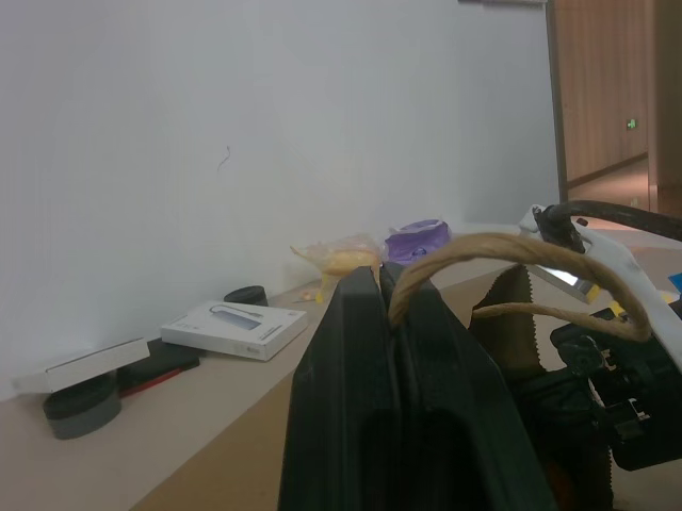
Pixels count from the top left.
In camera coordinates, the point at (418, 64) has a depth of 33.9 in.
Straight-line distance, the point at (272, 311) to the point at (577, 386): 17.8 in.
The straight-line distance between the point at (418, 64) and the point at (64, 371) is 31.9 in.
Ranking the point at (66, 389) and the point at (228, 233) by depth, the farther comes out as the point at (228, 233).
